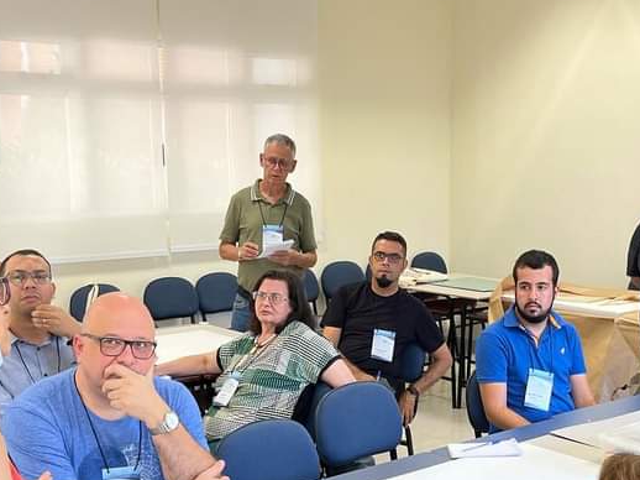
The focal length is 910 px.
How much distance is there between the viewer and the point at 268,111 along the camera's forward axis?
24.4 ft

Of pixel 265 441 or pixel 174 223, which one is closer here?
pixel 265 441

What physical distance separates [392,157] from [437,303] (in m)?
1.91

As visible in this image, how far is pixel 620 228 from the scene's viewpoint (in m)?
7.03

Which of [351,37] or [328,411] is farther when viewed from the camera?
[351,37]

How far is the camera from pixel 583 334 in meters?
5.83

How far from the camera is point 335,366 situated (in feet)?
11.6

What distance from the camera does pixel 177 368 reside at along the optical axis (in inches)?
156

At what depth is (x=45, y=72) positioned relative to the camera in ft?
21.1

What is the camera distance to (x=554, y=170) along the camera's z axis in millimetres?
7555

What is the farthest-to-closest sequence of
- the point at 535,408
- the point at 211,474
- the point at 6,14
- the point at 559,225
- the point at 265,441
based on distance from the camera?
the point at 559,225 → the point at 6,14 → the point at 535,408 → the point at 265,441 → the point at 211,474

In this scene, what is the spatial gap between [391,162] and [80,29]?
9.52ft

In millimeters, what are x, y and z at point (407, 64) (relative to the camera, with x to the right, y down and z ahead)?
(789, -1551, 8272)

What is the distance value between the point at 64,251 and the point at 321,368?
138 inches

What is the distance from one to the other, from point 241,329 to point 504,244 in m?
3.60

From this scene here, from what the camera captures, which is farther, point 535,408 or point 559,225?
point 559,225

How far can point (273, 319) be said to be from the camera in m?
3.60

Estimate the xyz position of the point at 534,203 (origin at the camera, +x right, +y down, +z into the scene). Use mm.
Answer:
(1839, -311, 7740)

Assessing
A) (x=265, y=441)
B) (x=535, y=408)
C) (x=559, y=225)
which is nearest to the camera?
(x=265, y=441)

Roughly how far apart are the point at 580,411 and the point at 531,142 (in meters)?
4.76

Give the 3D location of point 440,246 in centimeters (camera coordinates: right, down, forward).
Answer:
(115, 7, 859)

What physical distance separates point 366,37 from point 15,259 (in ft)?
16.0

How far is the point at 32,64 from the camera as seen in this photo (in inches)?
251
